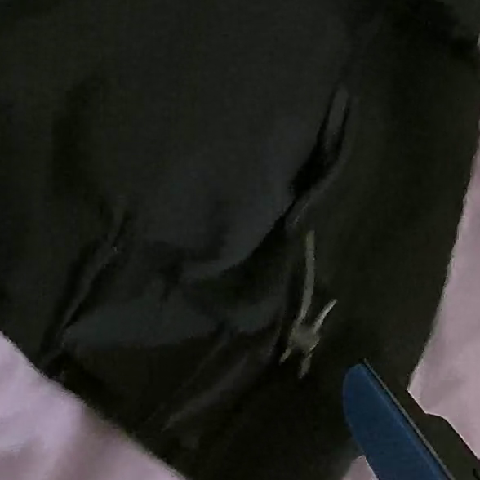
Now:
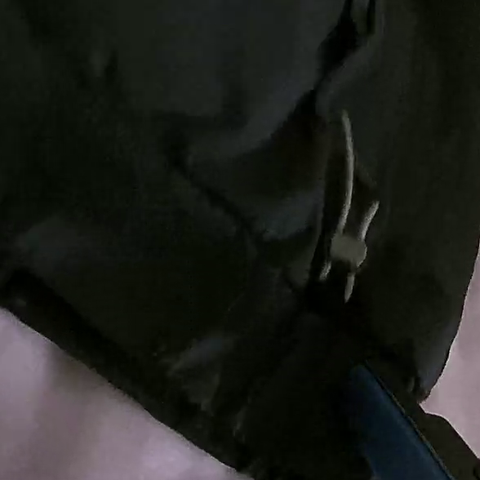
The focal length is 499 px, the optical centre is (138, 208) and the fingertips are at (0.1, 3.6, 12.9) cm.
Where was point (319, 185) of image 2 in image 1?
[282, 289]
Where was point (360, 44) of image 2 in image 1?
[328, 168]
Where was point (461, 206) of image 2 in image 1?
[418, 290]
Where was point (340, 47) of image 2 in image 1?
[311, 174]
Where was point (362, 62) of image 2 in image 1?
[329, 183]
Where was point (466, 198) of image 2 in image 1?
[424, 283]
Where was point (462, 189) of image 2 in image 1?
[420, 276]
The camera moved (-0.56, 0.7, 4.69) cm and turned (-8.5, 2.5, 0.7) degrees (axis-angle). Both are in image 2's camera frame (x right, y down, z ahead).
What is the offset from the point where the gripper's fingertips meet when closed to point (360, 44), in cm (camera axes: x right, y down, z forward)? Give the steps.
In image 1: (328, 168)
Lens distortion: too large to triangulate
Depth ~ 14.9 cm
Right of the camera ~ 7.4 cm
Down from the camera ~ -5.5 cm
Offset = (right, down, depth) - fingertips = (7.4, -5.5, 14.9) - (0.1, 3.6, 12.9) = (7.3, -9.1, 2.0) cm
Between the fingers? no
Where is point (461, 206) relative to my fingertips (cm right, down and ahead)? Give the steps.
In image 1: (418, 290)
Lens distortion: too large to triangulate
Depth ~ 14.8 cm
Right of the camera ~ 11.3 cm
Down from the camera ~ -0.1 cm
Offset = (right, down, depth) - fingertips = (11.3, -0.1, 14.8) - (0.1, 3.6, 12.9) = (11.2, -3.7, 1.9) cm
Between the fingers? no
